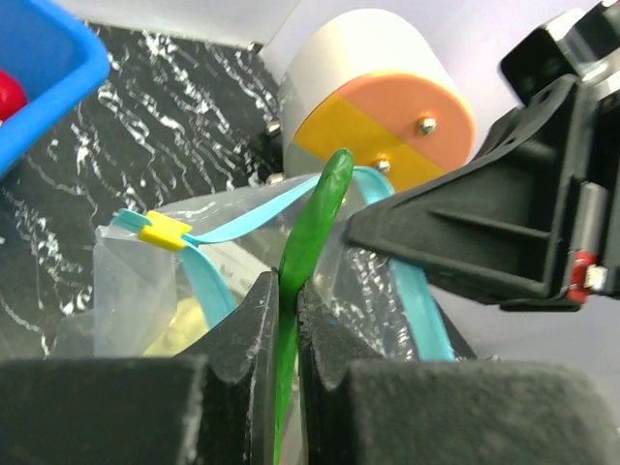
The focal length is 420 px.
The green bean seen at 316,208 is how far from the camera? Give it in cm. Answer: 13.4 cm
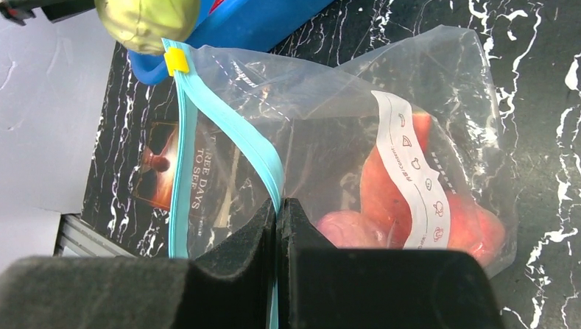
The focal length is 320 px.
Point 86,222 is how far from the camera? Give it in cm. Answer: 66.2 cm
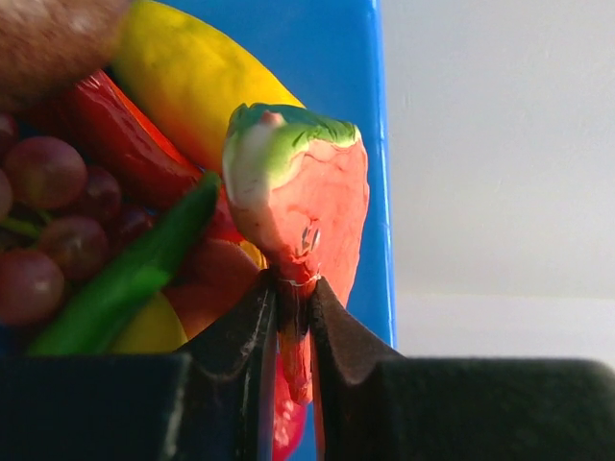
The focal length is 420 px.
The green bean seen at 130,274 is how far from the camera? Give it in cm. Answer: 11.8 cm
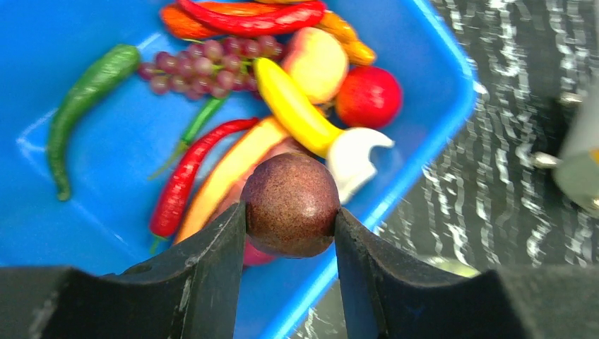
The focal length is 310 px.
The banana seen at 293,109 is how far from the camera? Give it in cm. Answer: 30.6 cm
